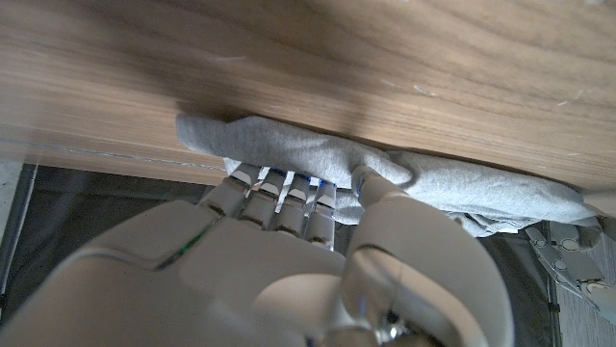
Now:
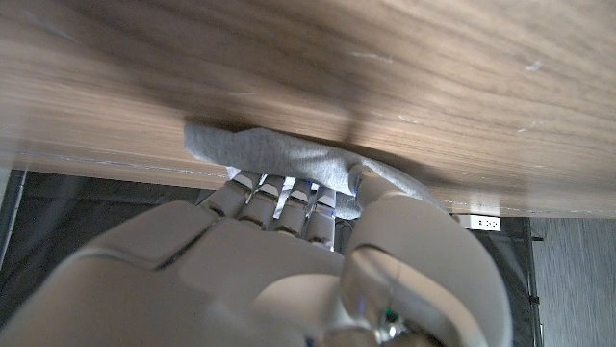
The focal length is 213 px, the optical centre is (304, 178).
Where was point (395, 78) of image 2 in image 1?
[411, 27]
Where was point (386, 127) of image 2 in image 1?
[399, 103]
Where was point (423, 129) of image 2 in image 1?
[441, 104]
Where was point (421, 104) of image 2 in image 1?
[441, 67]
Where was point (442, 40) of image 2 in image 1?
out of view
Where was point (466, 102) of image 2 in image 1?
[498, 63]
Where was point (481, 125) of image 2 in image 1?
[513, 97]
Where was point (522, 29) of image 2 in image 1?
out of view
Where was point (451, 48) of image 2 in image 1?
out of view
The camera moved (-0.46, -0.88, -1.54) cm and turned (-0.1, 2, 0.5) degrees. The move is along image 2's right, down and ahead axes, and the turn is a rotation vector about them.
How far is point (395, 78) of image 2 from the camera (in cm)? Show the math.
In image 1: (411, 27)
Lens distortion: small, but non-square pixels can throw off triangulation
Depth ≈ 8.7 cm
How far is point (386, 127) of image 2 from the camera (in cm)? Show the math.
In image 1: (399, 103)
Lens distortion: small
Corrected for the turn = (399, 103) rotated by (0.1, -2, -0.5) degrees = (390, 103)
Parallax in y = 103 − 127 = -24 px
Pixels from centre = 103 − 178 = -75 px
Depth = (focal length × move down − pixels from centre × move ahead) ÷ parallax = (213 × (-0.88) − (-75) × (-1.54)) ÷ (-24) = (-187.44 − 115.5) ÷ (-24) = -302.94 ÷ (-24) = 12.6 cm
